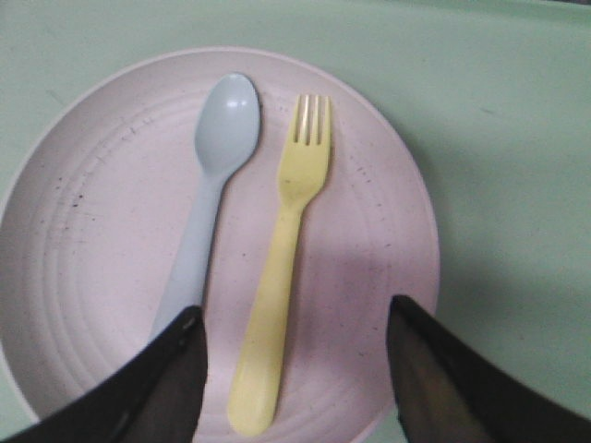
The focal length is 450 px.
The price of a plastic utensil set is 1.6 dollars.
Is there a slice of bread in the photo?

No

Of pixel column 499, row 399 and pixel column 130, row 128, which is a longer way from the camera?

Pixel column 130, row 128.

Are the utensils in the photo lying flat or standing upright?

Lying flat

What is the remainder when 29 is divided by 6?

The remainder is 5.

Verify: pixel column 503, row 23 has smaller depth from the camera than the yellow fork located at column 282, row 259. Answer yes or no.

No.

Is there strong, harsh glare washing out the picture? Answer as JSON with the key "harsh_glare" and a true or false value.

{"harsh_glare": false}

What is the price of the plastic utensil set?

1.6 dollars

